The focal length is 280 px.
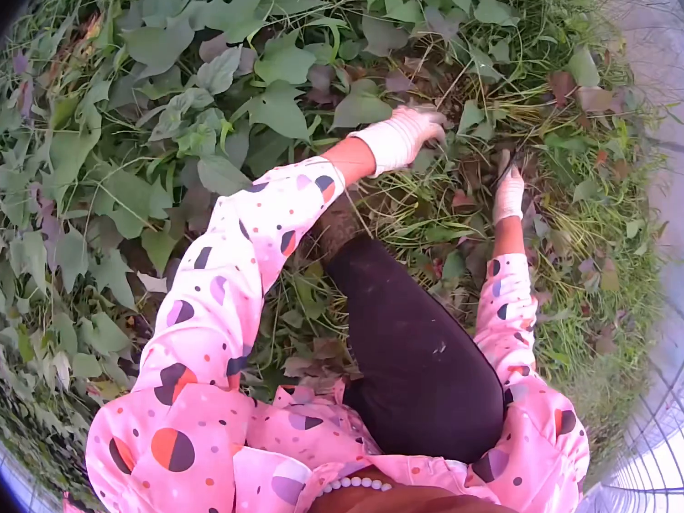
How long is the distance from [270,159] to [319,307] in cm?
26.0

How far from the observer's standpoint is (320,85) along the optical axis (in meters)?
0.341

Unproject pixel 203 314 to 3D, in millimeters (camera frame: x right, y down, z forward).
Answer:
(-120, 49, 218)

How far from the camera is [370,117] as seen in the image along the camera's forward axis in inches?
13.78

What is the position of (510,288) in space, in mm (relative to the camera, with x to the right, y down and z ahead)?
(267, 52, 388)

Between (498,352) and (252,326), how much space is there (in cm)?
28.2

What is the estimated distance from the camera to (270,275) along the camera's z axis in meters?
0.321

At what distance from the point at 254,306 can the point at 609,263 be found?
0.721 meters

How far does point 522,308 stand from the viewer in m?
0.369

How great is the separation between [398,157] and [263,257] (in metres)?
0.217

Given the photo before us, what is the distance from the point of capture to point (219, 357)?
213 millimetres

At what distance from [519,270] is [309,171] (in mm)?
357

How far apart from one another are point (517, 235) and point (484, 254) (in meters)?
0.077

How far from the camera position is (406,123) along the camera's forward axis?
341 millimetres

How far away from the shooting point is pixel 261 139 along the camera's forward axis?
35.2 cm

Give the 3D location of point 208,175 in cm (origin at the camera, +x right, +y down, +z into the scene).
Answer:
(-14.6, -8.7, 27.2)

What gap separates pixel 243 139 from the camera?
1.011 feet

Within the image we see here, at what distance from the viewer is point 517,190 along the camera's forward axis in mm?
428
